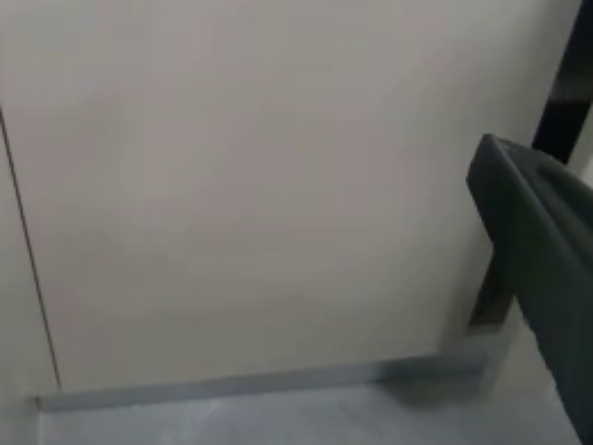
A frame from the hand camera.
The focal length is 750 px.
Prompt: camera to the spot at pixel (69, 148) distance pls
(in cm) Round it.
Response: 50 cm

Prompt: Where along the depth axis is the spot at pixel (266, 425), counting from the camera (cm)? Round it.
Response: 81 cm

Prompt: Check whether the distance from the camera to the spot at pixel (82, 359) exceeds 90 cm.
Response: no

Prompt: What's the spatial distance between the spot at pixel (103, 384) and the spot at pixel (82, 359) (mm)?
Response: 47 mm

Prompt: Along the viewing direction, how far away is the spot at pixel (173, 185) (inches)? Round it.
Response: 22 in

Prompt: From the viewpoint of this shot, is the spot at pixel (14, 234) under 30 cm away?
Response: no

